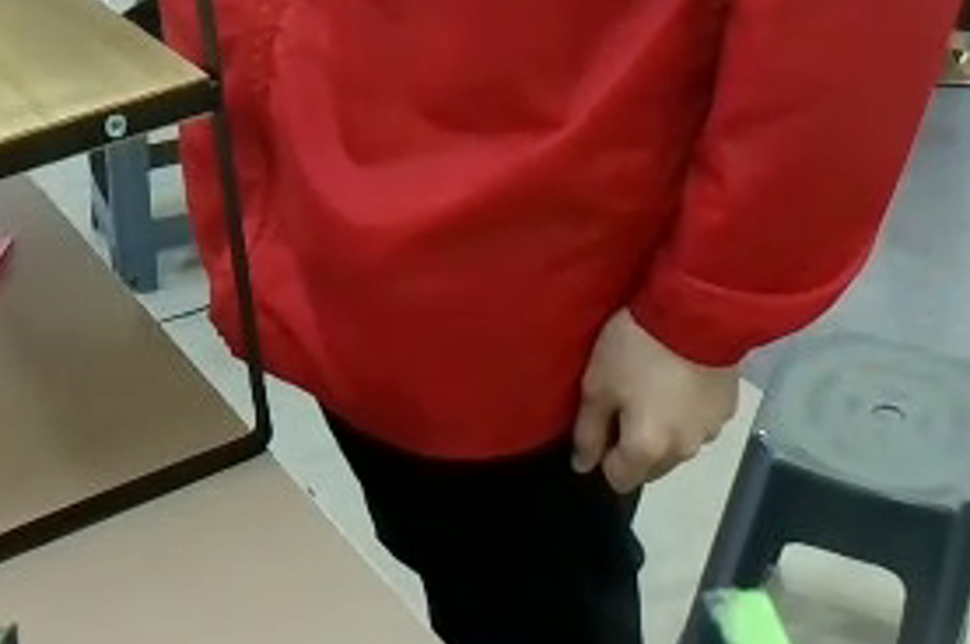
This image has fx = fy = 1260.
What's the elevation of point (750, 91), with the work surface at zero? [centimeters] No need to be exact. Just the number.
12
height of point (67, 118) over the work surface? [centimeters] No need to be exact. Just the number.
16
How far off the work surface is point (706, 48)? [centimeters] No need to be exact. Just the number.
12
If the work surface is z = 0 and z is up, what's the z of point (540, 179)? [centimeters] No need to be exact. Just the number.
6
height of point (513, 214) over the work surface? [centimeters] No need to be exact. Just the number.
4
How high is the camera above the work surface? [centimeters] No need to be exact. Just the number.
32
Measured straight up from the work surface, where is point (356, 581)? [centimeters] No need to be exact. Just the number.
0
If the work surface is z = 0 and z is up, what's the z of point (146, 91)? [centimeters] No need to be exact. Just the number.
16
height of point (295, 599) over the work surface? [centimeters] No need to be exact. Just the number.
0
